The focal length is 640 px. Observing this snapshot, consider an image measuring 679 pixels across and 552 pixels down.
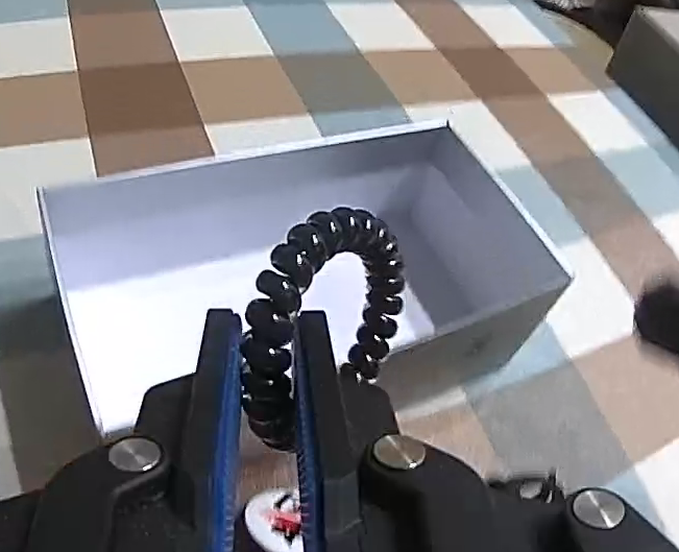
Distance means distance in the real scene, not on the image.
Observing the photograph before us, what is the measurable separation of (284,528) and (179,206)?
12.8cm

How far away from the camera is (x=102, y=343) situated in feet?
0.795

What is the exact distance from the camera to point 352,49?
42.4 cm

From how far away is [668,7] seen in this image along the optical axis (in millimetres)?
1321

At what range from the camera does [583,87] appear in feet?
1.538

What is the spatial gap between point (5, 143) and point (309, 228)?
24.0cm

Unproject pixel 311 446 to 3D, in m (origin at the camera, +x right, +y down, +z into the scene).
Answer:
(-0.004, 0.024, 0.089)

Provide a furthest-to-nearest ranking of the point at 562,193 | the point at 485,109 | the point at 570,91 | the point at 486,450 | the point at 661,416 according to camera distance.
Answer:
the point at 570,91 > the point at 485,109 > the point at 562,193 > the point at 661,416 > the point at 486,450

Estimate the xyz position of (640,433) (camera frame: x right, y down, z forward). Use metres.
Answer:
(0.146, 0.080, 0.281)

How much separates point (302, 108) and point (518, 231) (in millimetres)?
166

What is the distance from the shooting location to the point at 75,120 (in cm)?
31.9

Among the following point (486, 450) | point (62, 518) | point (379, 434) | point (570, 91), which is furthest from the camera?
point (570, 91)

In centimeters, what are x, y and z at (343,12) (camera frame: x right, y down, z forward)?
(0.6, -19.7, 45.4)

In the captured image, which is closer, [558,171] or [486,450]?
[486,450]

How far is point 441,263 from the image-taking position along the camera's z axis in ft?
1.009

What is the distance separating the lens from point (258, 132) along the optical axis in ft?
1.143

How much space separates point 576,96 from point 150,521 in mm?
464

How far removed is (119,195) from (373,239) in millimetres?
127

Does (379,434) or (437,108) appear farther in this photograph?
(437,108)

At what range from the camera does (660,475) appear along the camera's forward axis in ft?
0.882

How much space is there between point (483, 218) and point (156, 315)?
146 mm

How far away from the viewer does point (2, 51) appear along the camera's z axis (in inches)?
13.37

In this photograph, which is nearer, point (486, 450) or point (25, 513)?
point (25, 513)
